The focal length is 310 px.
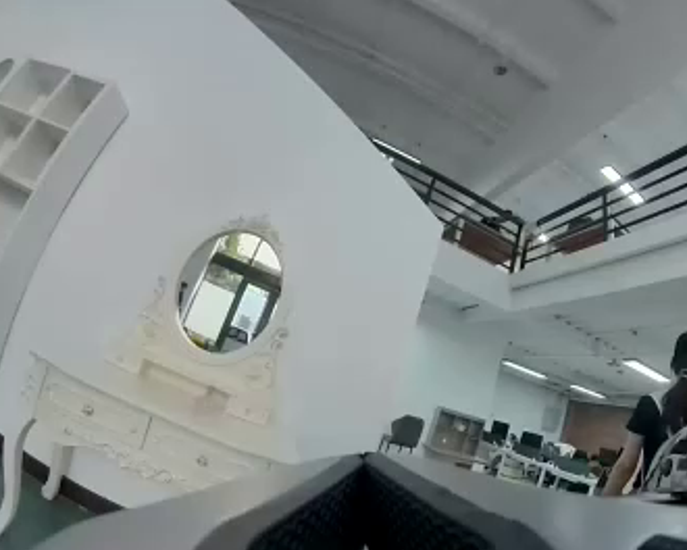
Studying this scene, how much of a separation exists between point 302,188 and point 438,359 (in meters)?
3.502

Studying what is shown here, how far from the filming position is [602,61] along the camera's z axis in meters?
2.984

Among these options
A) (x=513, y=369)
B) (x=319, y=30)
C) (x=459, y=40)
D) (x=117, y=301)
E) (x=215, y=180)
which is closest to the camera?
(x=117, y=301)

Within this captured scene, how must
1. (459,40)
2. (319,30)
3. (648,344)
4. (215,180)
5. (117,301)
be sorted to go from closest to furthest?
(117,301)
(215,180)
(648,344)
(459,40)
(319,30)

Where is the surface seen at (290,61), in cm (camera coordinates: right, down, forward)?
(-35.2, -134.6, 178.4)

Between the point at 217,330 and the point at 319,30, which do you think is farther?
the point at 319,30

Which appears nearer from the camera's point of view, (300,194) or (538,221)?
(300,194)

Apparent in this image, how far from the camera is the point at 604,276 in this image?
232.0 centimetres

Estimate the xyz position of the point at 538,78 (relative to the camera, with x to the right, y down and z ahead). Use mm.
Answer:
(2840, -3006, 3787)

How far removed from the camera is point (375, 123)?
225.09 inches

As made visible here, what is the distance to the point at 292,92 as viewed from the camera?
1726mm

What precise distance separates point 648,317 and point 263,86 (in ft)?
13.642

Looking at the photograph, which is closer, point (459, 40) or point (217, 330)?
point (217, 330)

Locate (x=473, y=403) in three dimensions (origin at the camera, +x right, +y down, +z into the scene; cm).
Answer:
(194.5, 193.5, 426.8)

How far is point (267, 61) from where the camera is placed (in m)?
1.751

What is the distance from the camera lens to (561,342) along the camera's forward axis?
4.047 m

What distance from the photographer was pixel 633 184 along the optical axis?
2627mm

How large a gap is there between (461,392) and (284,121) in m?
4.199

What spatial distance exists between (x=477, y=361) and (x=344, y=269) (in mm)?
3762

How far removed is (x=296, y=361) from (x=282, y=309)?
245mm

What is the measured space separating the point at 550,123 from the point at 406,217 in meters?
3.988

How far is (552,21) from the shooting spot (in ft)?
10.593

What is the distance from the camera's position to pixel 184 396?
3.781ft
